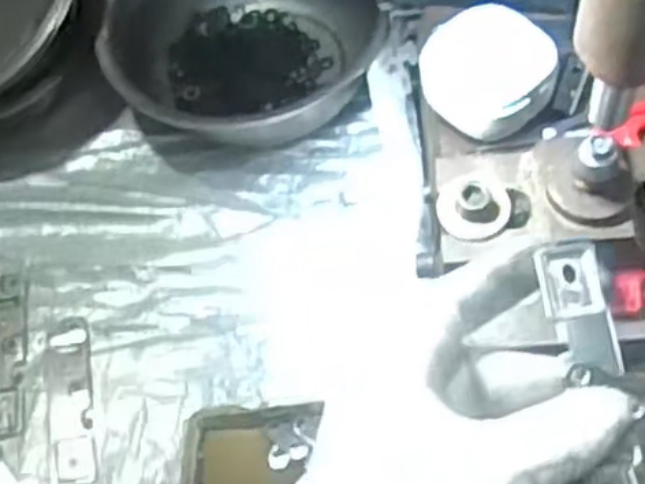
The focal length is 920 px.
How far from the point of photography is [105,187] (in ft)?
1.790

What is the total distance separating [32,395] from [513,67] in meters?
0.291

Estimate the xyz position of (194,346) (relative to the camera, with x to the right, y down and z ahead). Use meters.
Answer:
(-0.066, 0.055, 0.490)

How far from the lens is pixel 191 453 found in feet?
1.260

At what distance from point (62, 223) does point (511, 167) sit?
0.274 metres

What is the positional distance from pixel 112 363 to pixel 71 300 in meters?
0.044

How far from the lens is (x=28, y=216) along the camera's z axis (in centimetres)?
54.0

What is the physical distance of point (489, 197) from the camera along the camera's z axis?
1.197 ft

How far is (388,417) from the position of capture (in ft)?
0.900

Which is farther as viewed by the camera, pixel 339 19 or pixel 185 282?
pixel 339 19

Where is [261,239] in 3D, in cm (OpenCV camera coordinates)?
(-3.3, -0.1, 51.5)

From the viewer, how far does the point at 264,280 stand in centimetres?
50.2

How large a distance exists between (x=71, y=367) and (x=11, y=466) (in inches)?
2.20

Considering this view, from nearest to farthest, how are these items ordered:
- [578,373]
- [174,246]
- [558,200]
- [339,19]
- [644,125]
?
[578,373]
[558,200]
[644,125]
[174,246]
[339,19]

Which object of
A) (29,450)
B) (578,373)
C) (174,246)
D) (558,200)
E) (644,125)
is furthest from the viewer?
(174,246)

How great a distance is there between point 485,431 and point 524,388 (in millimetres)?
36

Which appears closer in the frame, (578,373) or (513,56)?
(578,373)

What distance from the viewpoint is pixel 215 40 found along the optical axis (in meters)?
0.587

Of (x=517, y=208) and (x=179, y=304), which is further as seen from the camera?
(x=179, y=304)

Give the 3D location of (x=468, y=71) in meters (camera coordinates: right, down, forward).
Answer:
(0.063, -0.074, 0.395)

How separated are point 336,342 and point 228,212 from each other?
0.344 ft

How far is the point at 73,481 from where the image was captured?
462 millimetres

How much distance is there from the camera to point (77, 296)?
511 millimetres
